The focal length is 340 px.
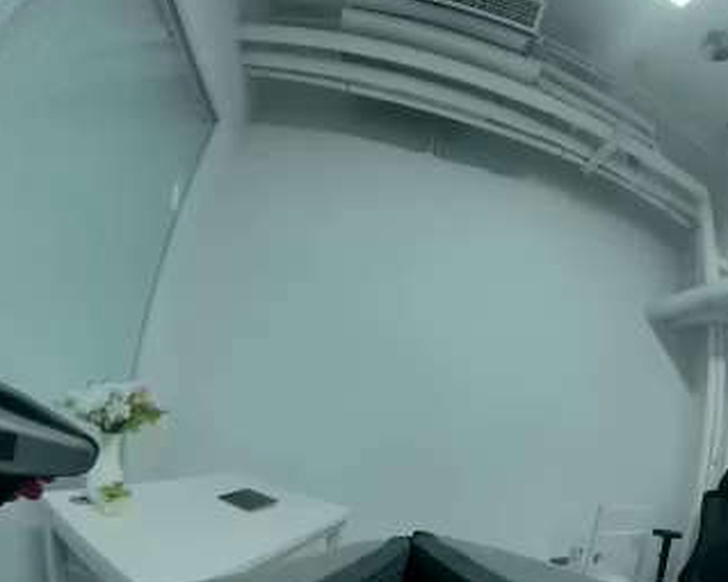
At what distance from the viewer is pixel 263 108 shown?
6.889ft

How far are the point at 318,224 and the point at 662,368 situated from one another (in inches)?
94.07

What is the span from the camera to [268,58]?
5.644 feet

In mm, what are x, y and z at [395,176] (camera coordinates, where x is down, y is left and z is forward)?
(-663, -173, 1993)

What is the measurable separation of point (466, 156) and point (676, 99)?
1522 mm

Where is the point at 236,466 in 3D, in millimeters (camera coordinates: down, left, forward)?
(820, 646, 1500)

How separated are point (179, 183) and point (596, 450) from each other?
8.562ft

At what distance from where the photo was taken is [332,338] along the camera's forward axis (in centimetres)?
170.3

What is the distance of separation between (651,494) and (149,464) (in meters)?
2.950

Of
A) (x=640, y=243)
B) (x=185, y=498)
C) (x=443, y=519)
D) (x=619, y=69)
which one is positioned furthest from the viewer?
(x=640, y=243)

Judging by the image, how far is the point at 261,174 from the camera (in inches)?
77.02

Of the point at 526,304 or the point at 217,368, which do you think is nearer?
the point at 217,368

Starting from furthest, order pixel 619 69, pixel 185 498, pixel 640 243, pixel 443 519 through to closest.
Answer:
pixel 640 243, pixel 619 69, pixel 443 519, pixel 185 498

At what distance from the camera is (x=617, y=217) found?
6.733ft

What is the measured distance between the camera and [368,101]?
2.155 metres

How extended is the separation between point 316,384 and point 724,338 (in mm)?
2497

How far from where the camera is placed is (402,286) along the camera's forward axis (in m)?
1.798

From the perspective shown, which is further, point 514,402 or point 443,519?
point 514,402

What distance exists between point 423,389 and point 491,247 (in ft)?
2.963

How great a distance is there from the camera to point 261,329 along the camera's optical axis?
1.701 m

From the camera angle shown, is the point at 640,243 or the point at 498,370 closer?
the point at 498,370

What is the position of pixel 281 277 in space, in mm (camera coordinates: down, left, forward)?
(-74, 420, 1785)

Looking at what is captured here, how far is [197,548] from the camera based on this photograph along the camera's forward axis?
2.025 feet
